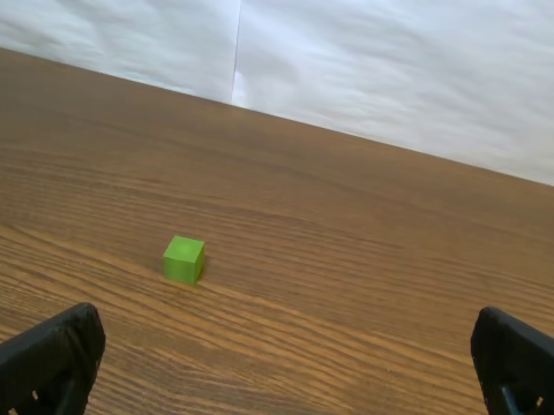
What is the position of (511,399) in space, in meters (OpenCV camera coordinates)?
(0.053, 0.044, 0.083)

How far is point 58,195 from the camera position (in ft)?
1.256

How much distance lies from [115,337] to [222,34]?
0.488 metres

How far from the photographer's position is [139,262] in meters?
0.324

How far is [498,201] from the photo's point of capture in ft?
1.678

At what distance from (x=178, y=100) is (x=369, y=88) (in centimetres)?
30.7

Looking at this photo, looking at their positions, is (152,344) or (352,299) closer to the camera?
(152,344)

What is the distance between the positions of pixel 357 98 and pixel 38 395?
58.2 cm

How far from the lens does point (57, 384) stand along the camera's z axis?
0.274 feet

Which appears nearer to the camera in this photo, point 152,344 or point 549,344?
point 549,344

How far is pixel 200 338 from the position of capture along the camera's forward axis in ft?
0.892

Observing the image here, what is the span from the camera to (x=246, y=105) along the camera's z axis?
2.112ft

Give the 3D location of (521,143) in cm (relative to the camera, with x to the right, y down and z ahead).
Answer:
(37.0, -9.7, 56.2)

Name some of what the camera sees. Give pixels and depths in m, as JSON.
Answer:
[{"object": "white backdrop", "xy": [436, 81], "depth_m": 0.548}, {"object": "green cube", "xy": [182, 258], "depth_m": 0.306}]

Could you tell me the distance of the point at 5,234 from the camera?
32.8 cm

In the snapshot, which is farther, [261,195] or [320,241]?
[261,195]

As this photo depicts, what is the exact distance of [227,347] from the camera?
26.9 centimetres

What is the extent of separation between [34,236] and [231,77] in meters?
0.402
